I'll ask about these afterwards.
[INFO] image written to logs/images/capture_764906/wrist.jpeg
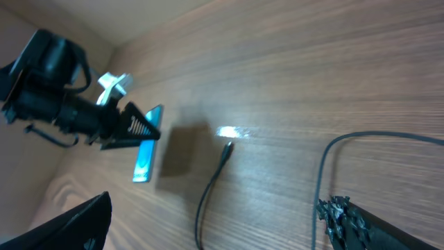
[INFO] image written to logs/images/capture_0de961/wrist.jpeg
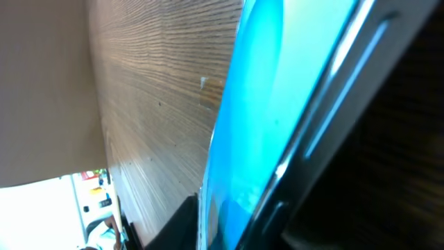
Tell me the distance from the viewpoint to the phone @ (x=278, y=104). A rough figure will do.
I'd say 6cm.
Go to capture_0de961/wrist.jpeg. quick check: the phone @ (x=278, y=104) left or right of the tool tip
Right, no doubt.
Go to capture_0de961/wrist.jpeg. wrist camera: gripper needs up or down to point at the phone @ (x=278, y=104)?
Should be up.
